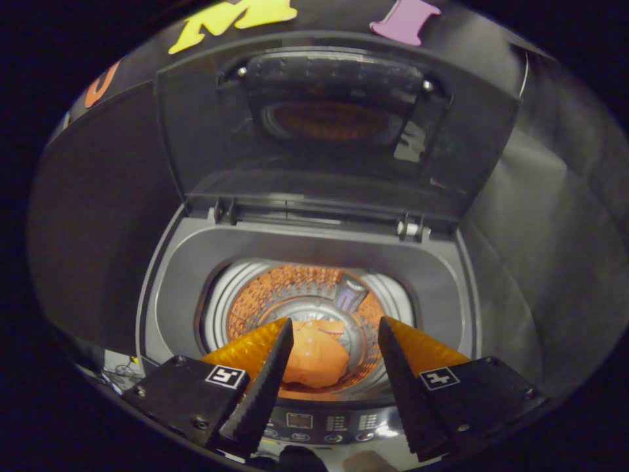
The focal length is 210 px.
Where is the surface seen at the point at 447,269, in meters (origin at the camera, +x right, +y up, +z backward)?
(0.132, -0.038, -0.178)

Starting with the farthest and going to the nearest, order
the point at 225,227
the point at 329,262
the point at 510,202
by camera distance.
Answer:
the point at 510,202 → the point at 329,262 → the point at 225,227

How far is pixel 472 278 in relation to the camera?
17.3 cm

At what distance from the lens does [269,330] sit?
125 mm

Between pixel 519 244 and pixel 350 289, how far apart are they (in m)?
0.482

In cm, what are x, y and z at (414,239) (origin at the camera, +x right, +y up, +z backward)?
(10.6, -0.4, -20.9)

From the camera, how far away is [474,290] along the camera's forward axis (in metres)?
0.166

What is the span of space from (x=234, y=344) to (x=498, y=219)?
0.617 m

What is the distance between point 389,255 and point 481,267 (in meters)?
0.478

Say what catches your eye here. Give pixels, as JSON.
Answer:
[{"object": "drum", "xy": [256, 295]}, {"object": "washing machine", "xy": [177, 309]}, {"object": "lid", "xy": [335, 124]}, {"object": "orange clothes", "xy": [318, 357]}]

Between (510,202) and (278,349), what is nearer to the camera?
(278,349)

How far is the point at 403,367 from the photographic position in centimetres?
7.4

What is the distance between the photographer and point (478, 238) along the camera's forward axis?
1.556 ft

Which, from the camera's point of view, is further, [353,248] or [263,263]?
[263,263]

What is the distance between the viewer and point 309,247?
0.213 metres

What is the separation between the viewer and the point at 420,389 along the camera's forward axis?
5.2 centimetres

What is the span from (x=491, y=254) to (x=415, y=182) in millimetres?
463

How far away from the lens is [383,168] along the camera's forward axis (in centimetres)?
18.8
